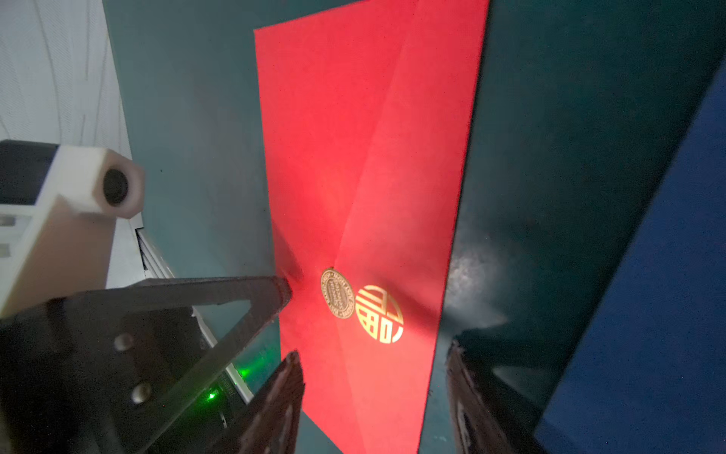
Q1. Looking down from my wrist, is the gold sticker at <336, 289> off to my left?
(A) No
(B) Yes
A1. B

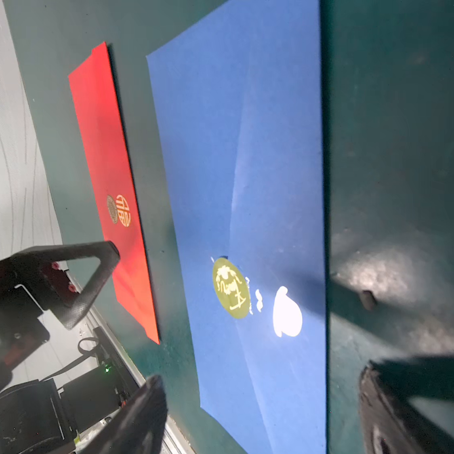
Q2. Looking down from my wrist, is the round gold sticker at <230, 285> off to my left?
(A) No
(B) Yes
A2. B

